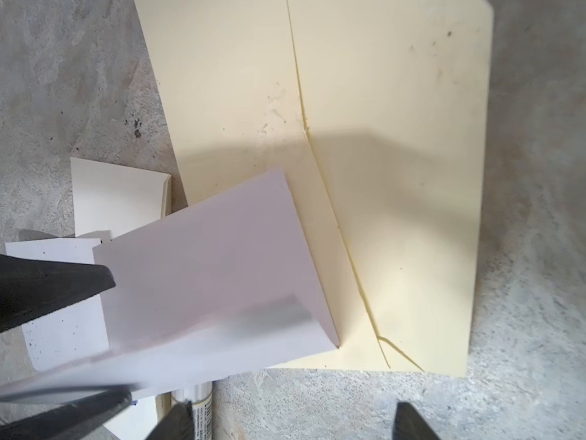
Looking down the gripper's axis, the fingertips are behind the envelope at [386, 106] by 0.083 m.
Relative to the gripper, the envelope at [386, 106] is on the right.
